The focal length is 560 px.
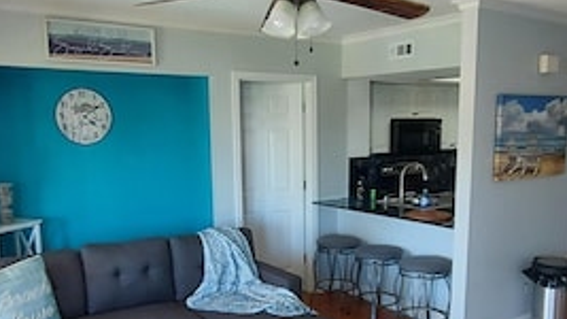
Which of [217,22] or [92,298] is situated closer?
[92,298]

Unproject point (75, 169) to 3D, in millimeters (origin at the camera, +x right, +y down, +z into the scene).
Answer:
(-1524, 91, 4193)

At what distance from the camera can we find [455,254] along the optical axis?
3.89 metres

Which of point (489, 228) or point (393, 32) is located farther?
point (393, 32)

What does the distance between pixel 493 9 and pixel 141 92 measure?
8.54 feet

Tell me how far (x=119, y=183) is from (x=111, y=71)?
2.74 ft

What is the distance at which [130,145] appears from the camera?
4412 millimetres

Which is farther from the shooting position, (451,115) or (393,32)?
(451,115)

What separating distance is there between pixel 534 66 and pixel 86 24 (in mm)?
3135

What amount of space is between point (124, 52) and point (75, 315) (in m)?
1.87

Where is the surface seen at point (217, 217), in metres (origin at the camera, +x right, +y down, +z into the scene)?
(-0.55, 0.51, 4.69)

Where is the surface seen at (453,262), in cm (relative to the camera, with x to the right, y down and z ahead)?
(123, 75, 396)

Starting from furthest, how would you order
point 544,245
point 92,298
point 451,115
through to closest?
point 451,115 > point 544,245 > point 92,298

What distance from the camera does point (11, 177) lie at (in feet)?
13.1

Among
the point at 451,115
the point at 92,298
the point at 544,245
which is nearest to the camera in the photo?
the point at 92,298

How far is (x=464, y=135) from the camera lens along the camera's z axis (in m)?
3.77

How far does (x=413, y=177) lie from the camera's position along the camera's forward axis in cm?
560

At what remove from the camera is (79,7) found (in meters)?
3.82

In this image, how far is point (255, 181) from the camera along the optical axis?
510 centimetres

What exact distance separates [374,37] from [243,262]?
7.52 feet

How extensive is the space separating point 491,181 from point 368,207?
4.49 feet

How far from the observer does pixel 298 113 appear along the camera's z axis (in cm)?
522

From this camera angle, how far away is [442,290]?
14.2 feet
